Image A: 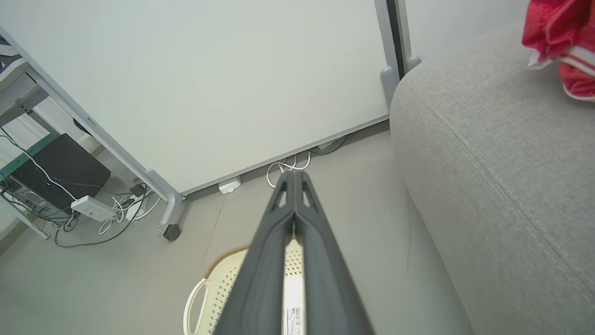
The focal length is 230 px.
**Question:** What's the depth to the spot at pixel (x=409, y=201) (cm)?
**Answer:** 60.5 cm.

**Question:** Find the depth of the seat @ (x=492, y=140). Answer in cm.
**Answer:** 22.7 cm.

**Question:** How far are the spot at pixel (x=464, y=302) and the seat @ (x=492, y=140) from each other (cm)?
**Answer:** 21.7 cm.

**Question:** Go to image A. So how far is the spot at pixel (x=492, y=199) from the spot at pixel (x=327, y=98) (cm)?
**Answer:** 59.7 cm.

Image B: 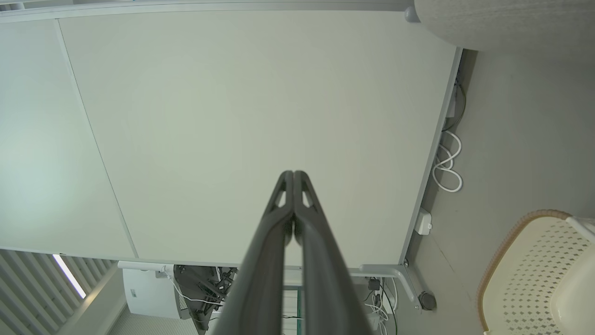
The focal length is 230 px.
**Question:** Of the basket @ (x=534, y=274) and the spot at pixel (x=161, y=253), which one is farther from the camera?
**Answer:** The spot at pixel (x=161, y=253).

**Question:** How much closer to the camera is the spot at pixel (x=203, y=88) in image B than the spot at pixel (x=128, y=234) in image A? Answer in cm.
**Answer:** 40.6 cm.

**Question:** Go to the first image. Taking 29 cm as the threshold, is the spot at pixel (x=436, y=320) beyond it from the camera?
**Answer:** Yes.

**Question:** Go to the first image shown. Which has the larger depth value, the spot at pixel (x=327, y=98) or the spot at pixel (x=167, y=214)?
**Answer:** The spot at pixel (x=167, y=214).

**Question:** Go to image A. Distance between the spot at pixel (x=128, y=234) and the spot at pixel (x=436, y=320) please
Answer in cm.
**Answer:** 127.9 cm.

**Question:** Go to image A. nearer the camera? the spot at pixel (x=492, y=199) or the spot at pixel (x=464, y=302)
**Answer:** The spot at pixel (x=492, y=199).

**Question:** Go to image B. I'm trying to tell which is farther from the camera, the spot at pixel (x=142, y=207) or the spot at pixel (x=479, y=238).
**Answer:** The spot at pixel (x=142, y=207).

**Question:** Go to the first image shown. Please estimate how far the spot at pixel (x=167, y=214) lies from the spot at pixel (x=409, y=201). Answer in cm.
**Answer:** 89.4 cm.

